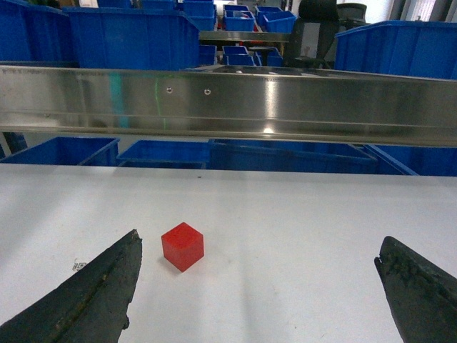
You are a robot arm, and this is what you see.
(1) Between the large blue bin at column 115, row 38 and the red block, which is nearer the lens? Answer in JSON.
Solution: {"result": "red block"}
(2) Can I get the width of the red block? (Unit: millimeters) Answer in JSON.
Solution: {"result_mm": 48}
